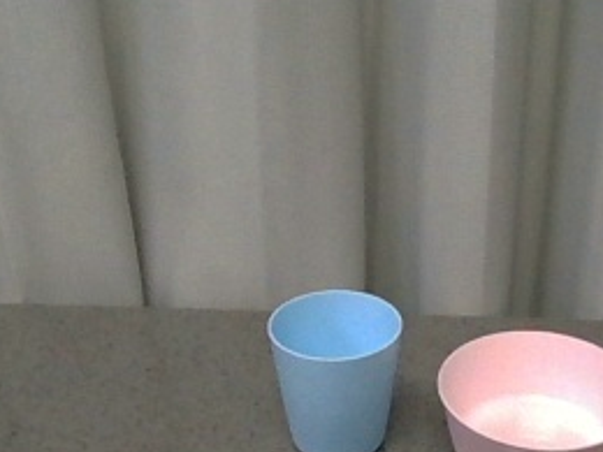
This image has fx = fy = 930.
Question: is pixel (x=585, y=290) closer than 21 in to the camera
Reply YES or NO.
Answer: NO.

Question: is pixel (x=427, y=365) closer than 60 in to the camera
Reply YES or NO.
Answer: YES.

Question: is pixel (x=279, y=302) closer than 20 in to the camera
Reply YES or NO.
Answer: NO.

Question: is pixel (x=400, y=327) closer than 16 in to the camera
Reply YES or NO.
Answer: NO.

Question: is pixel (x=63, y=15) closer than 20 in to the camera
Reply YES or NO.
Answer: NO.

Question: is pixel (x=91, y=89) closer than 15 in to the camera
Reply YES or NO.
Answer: NO.

